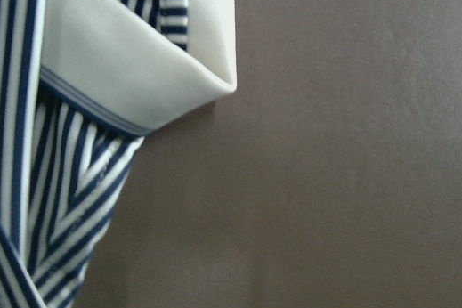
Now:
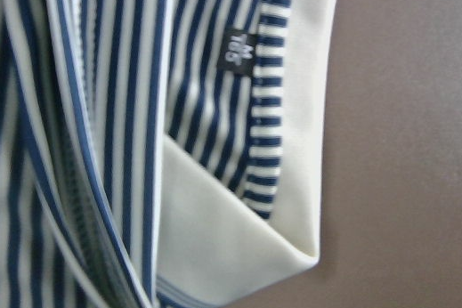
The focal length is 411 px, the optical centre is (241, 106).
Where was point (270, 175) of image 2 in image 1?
[179, 6]
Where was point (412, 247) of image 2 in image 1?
[353, 104]
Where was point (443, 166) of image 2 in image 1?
[375, 25]
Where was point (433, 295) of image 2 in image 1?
[386, 156]
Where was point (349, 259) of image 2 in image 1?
[285, 111]
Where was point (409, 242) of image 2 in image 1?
[348, 99]
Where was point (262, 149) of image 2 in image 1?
out of view
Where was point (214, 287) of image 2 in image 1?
[136, 106]
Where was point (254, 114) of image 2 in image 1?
out of view
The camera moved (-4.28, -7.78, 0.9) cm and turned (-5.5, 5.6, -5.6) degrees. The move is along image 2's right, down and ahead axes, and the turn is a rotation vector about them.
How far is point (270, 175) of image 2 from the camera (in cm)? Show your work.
Same point in image 1: (179, 6)
Lens distortion: small
With the camera's turn undone = (179, 6) rotated by (5.5, -5.6, 5.6) degrees = (147, -47)
Parallax in y = -47 - 175 = -222 px
Pixels from centre = -47 - 106 = -153 px
Depth = (focal length * move down - pixels from centre * move ahead) / parallax = (411 * (-7.78) - (-153) * 0.9) / (-222) = (-3197.58 - (-137.7)) / (-222) = -3059.88 / (-222) = 13.8 cm
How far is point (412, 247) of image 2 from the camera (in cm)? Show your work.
Same point in image 1: (353, 104)
Lens distortion: small
With the camera's turn undone = (353, 104) rotated by (5.5, -5.6, 5.6) degrees = (313, 74)
Parallax in y = 74 - 247 = -173 px
Pixels from centre = 74 - 106 = -32 px
Depth = (focal length * move down - pixels from centre * move ahead) / parallax = (411 * (-7.78) - (-32) * 0.9) / (-173) = (-3197.58 - (-28.8)) / (-173) = -3168.78 / (-173) = 18.3 cm
